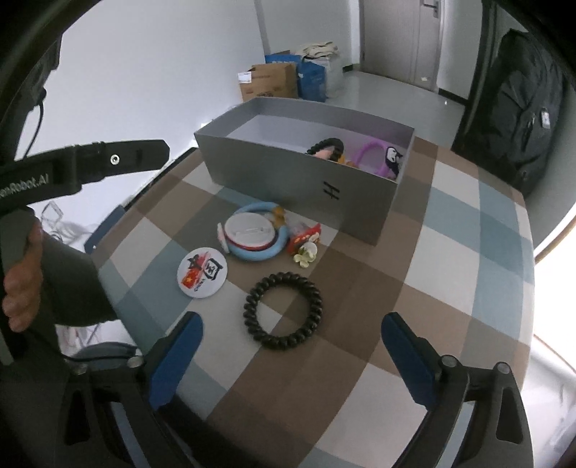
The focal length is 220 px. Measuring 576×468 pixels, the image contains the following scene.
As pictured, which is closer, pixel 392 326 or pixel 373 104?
pixel 392 326

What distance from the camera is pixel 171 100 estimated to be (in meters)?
0.723

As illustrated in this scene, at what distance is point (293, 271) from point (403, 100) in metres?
1.856

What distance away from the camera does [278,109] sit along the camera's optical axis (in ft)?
0.705

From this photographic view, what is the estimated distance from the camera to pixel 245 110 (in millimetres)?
211

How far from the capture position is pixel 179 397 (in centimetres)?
11.3

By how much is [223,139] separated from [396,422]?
24.0cm

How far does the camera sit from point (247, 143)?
0.493 feet

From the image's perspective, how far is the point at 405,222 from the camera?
17.6cm

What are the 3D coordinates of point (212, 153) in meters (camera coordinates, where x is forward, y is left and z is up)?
(0.183, 0.075, 0.090)

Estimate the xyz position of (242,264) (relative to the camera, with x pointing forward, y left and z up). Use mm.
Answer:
(167, 40, -11)

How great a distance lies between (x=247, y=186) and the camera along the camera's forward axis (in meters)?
0.196

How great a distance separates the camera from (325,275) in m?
0.157

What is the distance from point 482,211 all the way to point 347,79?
2136 mm

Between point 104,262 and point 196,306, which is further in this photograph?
point 104,262

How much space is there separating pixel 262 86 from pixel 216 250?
1094 mm

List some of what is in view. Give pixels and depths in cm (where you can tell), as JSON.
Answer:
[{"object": "checked tabletop", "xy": [464, 252], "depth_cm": 15.3}, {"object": "open grey box", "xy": [288, 173], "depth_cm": 15.5}, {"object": "round white badge", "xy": [202, 274], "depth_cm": 15.8}, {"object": "light blue ring", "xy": [258, 254]}, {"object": "black spiral hair tie", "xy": [283, 310]}]

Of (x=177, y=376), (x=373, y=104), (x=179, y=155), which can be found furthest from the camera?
(x=373, y=104)
